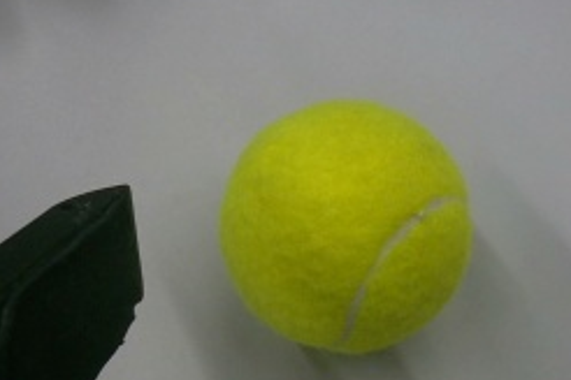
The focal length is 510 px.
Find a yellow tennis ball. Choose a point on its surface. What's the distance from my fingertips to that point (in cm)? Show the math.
Where the fingertips would meet: pixel (379, 211), depth ≈ 11.2 cm
Yellow tennis ball: pixel (347, 225), depth ≈ 10.5 cm
Ahead = object depth - fingertip depth = 10.5 - 11.2 = -0.7 cm
Right of the fingertips ≈ -0.7 cm
Down from the fingertips ≈ 0.2 cm
Total distance = √(ahead² + right² + down²) = √((-0.7)² + (-0.7)² + 0.2²) = 1.0 cm
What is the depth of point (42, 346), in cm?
6.1
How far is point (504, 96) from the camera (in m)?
0.204
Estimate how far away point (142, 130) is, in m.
0.191
